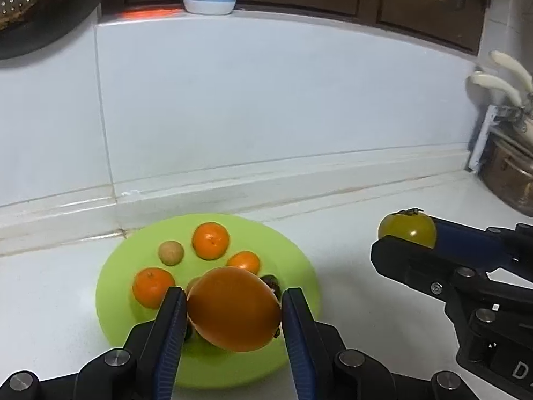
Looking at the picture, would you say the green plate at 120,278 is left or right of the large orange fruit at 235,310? left
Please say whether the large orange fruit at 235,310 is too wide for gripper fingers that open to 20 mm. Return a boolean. true
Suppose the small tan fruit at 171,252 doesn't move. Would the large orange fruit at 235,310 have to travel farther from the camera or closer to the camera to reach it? farther
